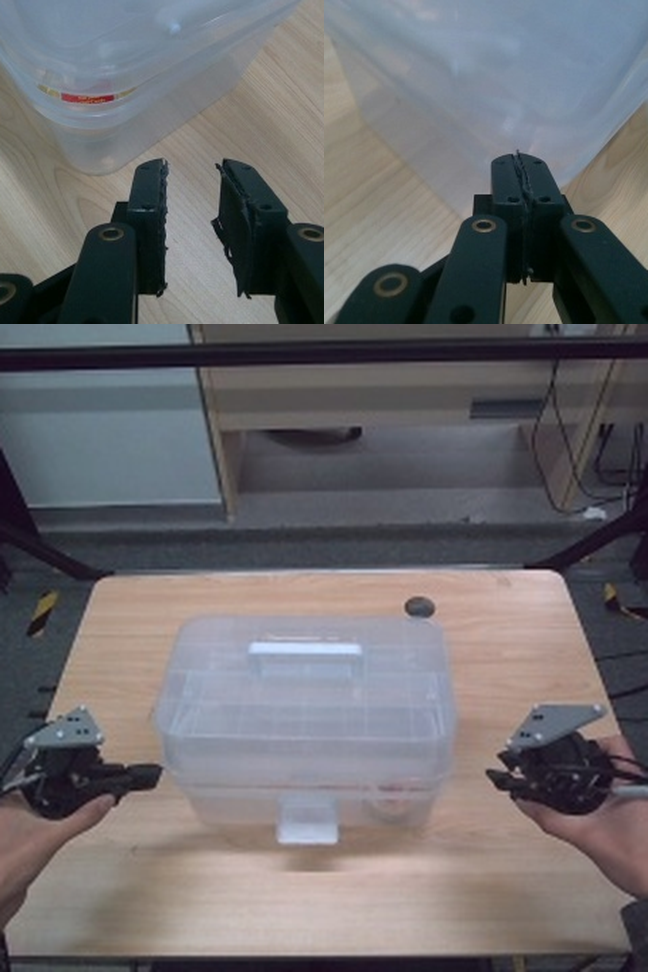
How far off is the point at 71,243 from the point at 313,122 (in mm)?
227

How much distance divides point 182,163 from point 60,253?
0.11 m

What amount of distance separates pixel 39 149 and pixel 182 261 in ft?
0.43

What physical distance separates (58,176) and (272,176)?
16.6 cm

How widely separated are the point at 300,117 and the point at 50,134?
213 mm

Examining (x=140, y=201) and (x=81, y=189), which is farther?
(x=81, y=189)

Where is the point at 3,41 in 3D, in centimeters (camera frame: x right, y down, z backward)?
(-7.3, -5.6, -14.4)

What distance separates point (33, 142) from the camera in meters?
0.23

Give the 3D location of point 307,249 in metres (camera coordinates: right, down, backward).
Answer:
(0.031, 0.019, -0.065)

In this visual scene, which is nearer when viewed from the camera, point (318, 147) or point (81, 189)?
point (81, 189)

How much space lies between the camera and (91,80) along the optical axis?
0.14 m

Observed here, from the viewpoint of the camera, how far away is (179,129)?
0.831 feet

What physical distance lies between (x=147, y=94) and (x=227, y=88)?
0.13 meters

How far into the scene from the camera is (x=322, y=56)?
0.30 m

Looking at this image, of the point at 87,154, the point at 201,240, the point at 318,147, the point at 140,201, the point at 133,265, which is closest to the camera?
the point at 133,265

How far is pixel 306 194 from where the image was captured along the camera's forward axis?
249 mm

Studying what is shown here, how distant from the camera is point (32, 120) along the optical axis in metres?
0.24

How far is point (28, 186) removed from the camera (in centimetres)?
21.9

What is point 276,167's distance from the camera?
9.99 inches

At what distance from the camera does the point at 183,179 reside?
0.782 feet

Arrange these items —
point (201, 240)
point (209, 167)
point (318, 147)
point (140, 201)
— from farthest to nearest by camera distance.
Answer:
1. point (318, 147)
2. point (209, 167)
3. point (201, 240)
4. point (140, 201)

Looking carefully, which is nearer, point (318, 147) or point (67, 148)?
point (67, 148)

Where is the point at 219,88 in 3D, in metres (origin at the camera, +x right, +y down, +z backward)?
(0.047, -0.059, -0.249)
